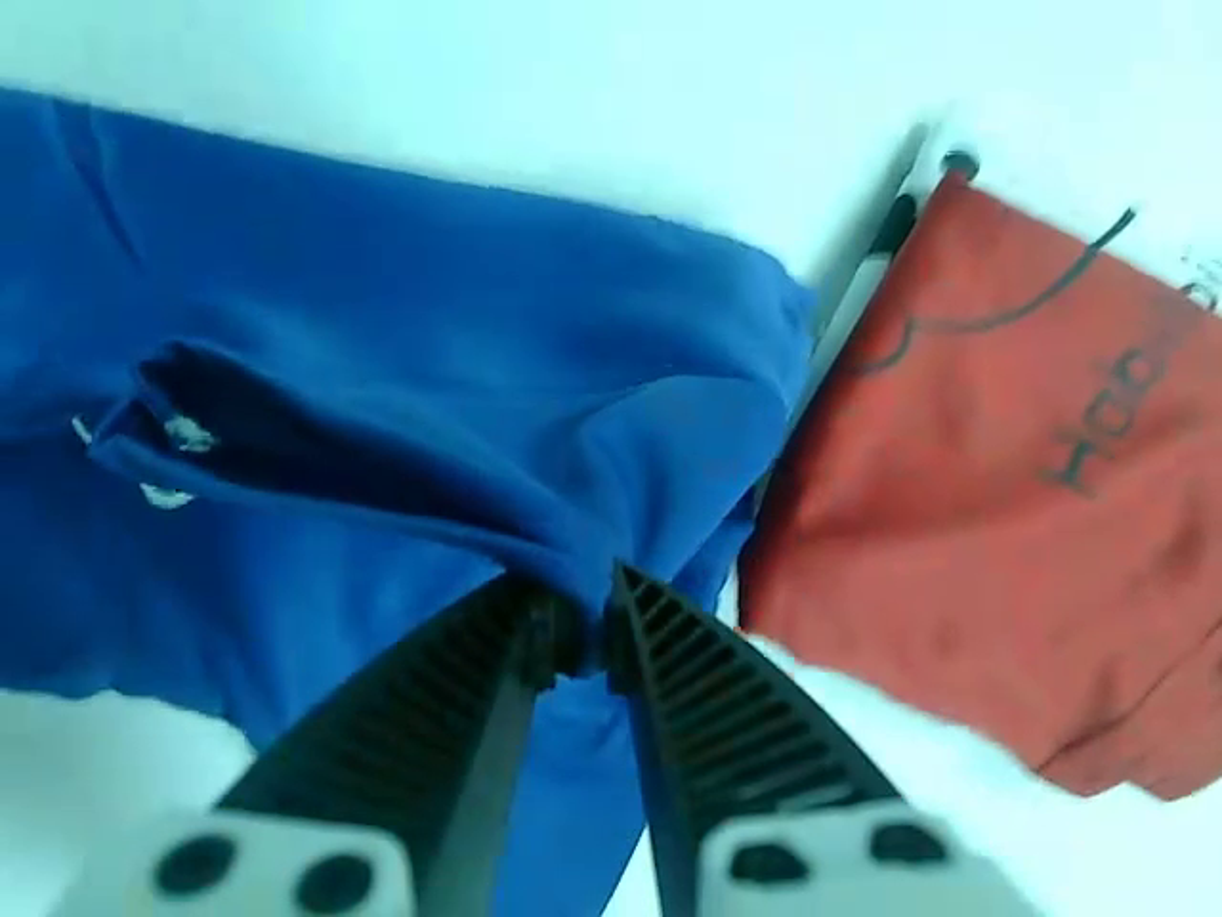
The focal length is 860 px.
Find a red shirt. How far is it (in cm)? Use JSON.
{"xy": [993, 497], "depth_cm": 23.4}
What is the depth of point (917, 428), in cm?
23.6
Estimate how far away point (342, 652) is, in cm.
22.8
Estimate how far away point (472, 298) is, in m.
0.236
